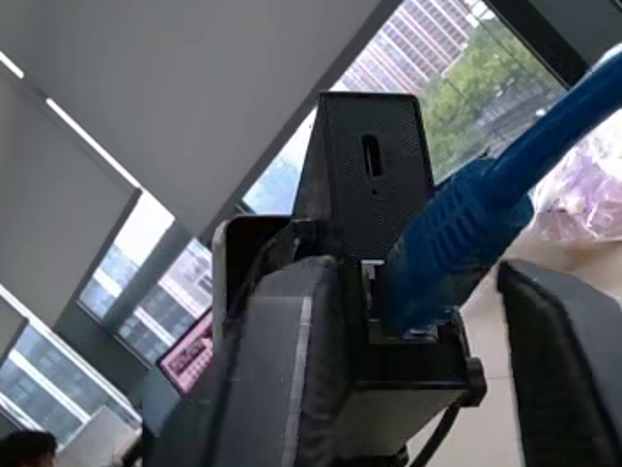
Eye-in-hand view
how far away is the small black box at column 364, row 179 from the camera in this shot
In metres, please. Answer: Approximately 0.144 metres.
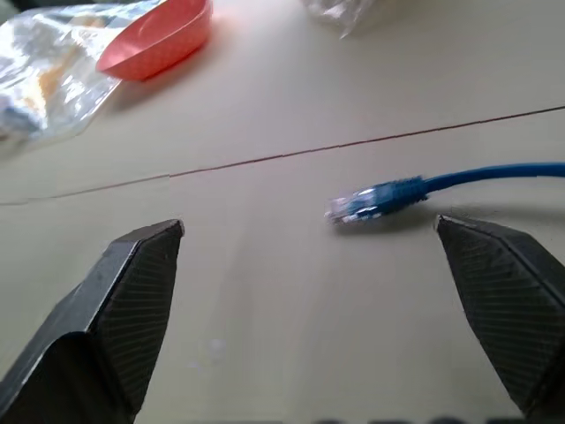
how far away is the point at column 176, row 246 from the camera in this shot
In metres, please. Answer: Approximately 0.091 metres.
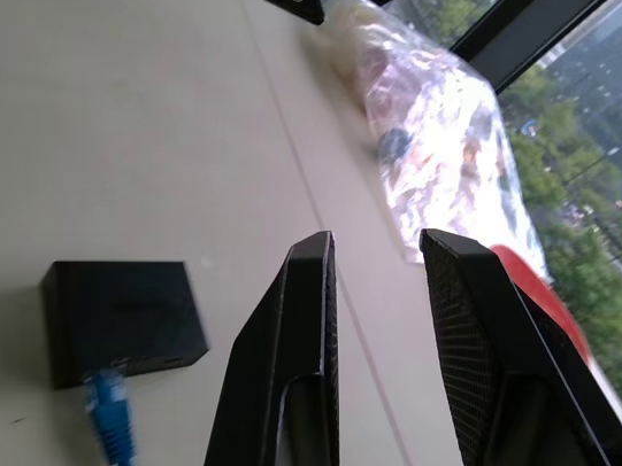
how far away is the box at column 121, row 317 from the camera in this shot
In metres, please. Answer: Approximately 0.170 metres.
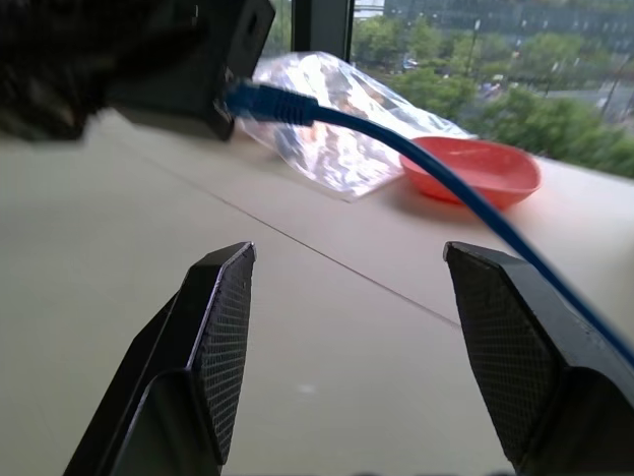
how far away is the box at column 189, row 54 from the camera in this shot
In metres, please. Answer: Approximately 0.125 metres.
